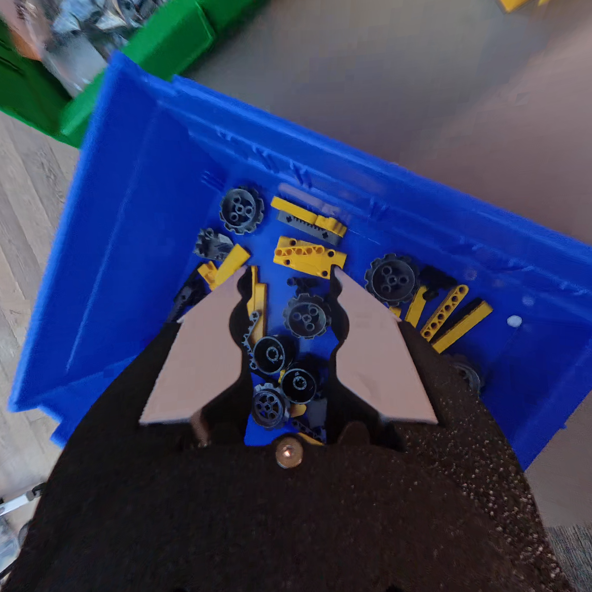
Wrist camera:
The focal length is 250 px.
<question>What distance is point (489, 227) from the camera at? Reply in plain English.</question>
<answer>The photo places point (489, 227) at a depth of 0.101 m.</answer>
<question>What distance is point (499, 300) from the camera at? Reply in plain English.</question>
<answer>The photo places point (499, 300) at a depth of 0.178 m.</answer>
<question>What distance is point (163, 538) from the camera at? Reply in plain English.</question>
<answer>The photo places point (163, 538) at a depth of 0.041 m.</answer>
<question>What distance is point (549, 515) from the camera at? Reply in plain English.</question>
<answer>The photo places point (549, 515) at a depth of 0.194 m.</answer>
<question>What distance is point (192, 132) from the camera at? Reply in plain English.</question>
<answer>The photo places point (192, 132) at a depth of 0.158 m.</answer>
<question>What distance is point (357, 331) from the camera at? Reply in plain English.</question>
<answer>The photo places point (357, 331) at a depth of 0.090 m.</answer>
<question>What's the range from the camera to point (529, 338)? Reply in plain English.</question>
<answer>Point (529, 338) appears at a camera distance of 0.168 m.</answer>
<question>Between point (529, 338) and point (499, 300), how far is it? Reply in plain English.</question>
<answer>Taking depth into account, point (499, 300) and point (529, 338) are 0.030 m apart.</answer>
